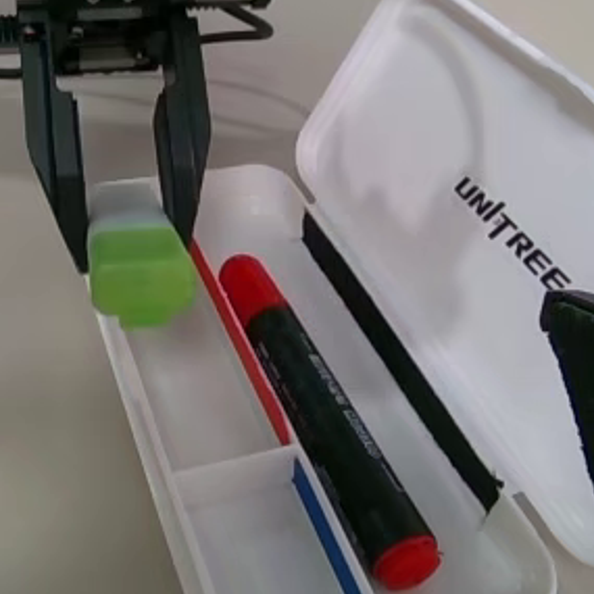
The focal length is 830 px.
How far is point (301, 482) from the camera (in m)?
0.21
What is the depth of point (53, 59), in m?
0.25
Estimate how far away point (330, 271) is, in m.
0.29
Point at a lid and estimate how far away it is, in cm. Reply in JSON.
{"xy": [478, 182], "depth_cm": 24.6}
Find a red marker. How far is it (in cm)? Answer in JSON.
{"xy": [390, 534], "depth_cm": 19.2}
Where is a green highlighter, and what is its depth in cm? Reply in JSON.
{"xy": [144, 280], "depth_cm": 21.3}
